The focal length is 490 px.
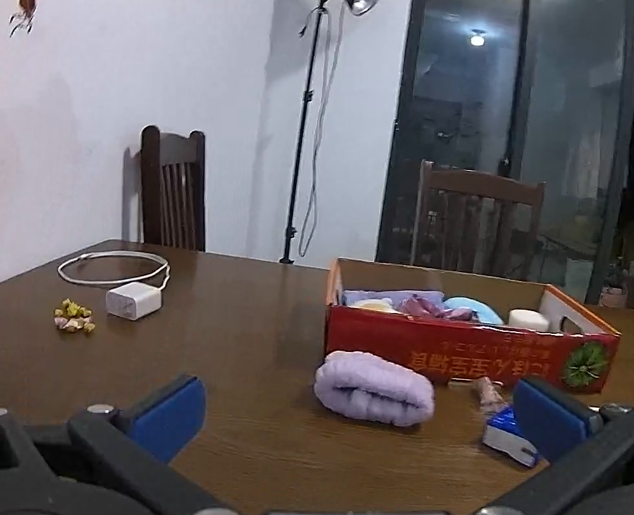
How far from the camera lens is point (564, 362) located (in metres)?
0.46

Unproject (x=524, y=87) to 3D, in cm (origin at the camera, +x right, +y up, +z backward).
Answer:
(95.7, 80.4, -202.8)

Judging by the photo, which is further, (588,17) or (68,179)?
(588,17)

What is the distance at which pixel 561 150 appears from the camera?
211.9 cm

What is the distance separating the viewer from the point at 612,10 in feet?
6.24

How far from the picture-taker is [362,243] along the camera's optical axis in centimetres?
216.0

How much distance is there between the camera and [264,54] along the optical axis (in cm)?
193.7

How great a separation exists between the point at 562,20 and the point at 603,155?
71.3 centimetres

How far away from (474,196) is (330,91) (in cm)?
85.8

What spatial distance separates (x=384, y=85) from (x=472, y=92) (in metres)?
0.45

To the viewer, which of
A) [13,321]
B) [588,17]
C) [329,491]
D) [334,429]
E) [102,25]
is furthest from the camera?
[588,17]

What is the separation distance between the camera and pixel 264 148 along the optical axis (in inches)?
83.10

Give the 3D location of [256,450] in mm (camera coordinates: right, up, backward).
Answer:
(-47, -141, -337)

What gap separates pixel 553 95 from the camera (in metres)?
2.06

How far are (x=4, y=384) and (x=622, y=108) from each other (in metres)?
2.56

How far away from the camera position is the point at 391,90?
2.02 m

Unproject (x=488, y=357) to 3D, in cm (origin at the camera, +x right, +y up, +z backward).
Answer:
(17.0, -10.1, -45.9)

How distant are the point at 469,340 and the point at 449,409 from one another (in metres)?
0.07

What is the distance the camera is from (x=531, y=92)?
2066mm

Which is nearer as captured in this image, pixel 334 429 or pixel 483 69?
pixel 334 429

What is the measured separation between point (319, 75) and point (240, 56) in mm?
495

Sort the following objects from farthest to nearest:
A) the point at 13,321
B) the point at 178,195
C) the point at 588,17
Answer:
1. the point at 588,17
2. the point at 178,195
3. the point at 13,321

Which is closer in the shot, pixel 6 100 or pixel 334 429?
pixel 334 429
